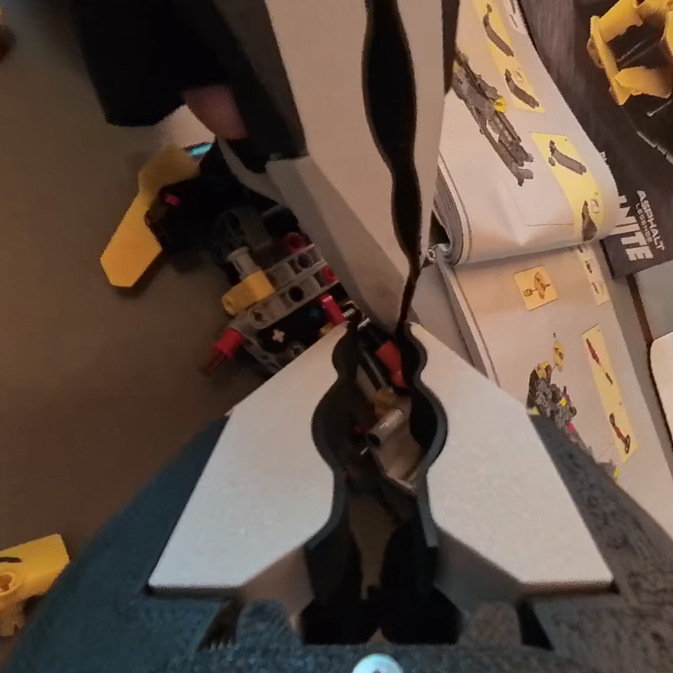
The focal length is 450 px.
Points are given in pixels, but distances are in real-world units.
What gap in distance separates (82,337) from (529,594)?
0.130 m

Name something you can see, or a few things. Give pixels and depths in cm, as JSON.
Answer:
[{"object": "red pin", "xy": [389, 355], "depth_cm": 14.7}]

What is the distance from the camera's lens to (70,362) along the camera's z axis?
13.3 centimetres

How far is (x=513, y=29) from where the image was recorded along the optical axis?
35.6 cm

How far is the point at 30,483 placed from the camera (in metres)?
0.120

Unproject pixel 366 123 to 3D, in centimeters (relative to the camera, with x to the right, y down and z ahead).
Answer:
(0.8, -4.7, 10.5)

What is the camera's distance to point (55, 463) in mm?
124

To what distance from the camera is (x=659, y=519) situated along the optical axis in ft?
0.985

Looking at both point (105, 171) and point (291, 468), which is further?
point (105, 171)

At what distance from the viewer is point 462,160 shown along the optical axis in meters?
0.249

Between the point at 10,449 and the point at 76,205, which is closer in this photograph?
the point at 10,449

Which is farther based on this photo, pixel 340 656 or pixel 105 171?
pixel 105 171

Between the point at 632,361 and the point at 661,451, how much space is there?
0.077m

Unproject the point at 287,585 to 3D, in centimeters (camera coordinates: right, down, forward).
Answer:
(-0.7, 3.8, 6.6)

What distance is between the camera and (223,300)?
0.150 meters

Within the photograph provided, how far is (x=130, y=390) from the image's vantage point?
138 mm

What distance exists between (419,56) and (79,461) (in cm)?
13.6

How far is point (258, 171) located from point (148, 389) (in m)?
0.071
